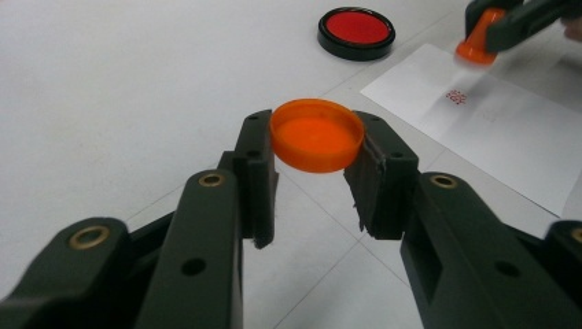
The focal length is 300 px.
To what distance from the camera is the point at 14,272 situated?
140 millimetres

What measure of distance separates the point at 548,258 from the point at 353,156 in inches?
2.12

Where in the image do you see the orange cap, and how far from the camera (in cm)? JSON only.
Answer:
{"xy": [317, 133], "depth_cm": 10.3}

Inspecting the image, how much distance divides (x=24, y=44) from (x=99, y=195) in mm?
181

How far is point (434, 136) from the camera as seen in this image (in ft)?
0.68

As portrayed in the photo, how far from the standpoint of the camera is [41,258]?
5.4cm

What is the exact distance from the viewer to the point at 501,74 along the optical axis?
25.6 cm

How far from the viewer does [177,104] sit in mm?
213

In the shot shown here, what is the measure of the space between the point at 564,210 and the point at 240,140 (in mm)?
201

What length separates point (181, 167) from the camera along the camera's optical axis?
18.1cm

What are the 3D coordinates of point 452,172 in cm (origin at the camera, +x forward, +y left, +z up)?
(19.0, -10.3, -0.5)

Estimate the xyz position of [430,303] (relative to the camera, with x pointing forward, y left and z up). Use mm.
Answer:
(69, -32, -32)

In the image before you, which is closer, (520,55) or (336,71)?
(336,71)

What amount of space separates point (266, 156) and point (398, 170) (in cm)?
3.7

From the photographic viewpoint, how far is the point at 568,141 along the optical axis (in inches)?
8.31

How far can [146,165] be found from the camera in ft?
0.59

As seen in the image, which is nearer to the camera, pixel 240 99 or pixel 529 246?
pixel 529 246

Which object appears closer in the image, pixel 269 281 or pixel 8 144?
pixel 269 281
